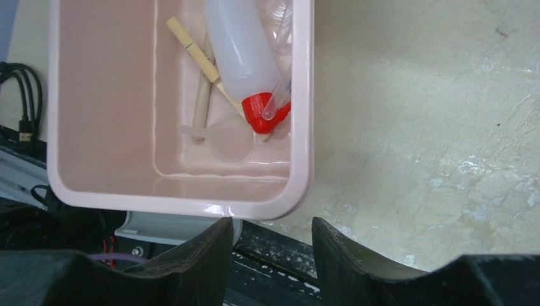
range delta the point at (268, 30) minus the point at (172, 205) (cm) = 12.9
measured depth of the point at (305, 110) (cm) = 16.2
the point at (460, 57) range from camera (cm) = 26.4
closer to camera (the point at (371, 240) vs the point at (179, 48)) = point at (371, 240)
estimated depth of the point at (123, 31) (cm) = 27.9
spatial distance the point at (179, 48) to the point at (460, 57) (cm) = 31.6
